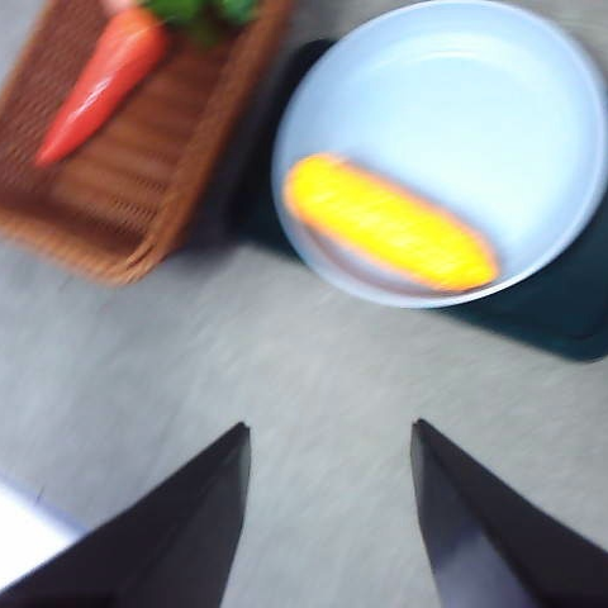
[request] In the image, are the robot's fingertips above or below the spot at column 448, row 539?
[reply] In the image, the robot's fingertips are above the spot at column 448, row 539.
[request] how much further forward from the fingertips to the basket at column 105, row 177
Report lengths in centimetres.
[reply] That'd be 34.4 centimeters.
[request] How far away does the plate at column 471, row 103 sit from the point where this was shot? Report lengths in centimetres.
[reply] Estimated at 37.5 centimeters.
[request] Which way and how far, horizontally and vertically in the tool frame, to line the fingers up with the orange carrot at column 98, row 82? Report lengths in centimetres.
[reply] Go 17.2 centimeters left and 7.0 centimeters up.
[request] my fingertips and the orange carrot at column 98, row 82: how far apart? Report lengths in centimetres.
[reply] roughly 39.9 centimeters
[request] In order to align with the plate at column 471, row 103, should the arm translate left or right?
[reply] Confirmed: right.
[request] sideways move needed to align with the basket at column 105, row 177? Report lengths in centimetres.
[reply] 17.3 centimeters left, approximately.
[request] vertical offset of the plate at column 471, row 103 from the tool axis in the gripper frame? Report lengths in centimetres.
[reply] Move 5.8 centimeters up.
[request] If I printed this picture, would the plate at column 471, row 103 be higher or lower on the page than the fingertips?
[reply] In the picture, the plate at column 471, row 103 appears higher than the fingertips.
